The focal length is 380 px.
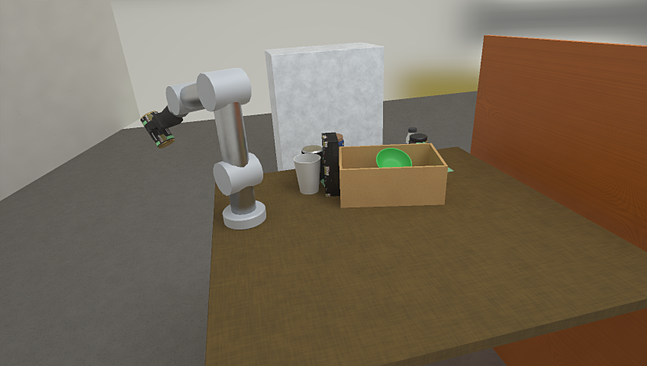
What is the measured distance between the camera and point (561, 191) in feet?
3.724

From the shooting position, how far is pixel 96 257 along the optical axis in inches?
94.45

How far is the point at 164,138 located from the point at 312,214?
638 mm

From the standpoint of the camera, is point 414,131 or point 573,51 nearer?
point 573,51

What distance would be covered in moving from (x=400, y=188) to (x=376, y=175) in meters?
0.082

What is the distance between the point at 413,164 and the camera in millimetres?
1245

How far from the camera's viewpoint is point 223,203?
1.167m

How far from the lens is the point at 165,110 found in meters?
1.238

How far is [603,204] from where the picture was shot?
100.6cm

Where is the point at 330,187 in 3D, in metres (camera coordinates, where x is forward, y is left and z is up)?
(1.160, -0.022, -0.013)

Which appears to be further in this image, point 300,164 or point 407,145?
point 407,145

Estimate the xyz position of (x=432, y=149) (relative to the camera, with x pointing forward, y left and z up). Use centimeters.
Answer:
(117.3, -34.1, 10.6)

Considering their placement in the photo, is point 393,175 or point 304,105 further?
point 304,105

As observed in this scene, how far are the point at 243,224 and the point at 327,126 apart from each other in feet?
5.466

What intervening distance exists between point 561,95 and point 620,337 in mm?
683

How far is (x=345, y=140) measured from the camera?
8.698 ft

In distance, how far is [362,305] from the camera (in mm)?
737
